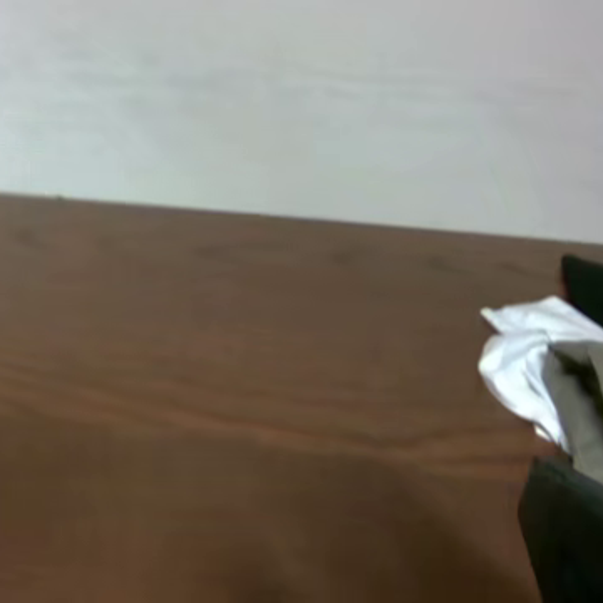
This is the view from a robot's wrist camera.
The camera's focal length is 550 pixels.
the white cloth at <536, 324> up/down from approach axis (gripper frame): down 12.5 cm
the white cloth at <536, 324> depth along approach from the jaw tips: 31.1 cm
